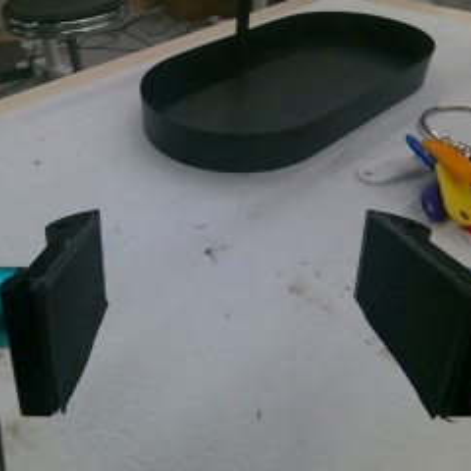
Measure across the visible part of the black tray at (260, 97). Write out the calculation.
Physical span ≈ 23.5 cm
Edges: (141, 99), (418, 85)
Apparent span = √((418 - 141)² + (99 - 85)²) = 277 px
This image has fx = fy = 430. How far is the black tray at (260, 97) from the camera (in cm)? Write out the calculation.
Depth = focal length · physical span / apparent span = 430 · 23.5 / 277 = 36.5 cm
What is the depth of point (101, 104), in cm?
37.5
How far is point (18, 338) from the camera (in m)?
0.07
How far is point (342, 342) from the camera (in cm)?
19.5
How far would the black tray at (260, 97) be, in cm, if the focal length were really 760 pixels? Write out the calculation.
Depth = focal length · physical span / apparent span = 760 · 23.5 / 277 = 64.5 cm
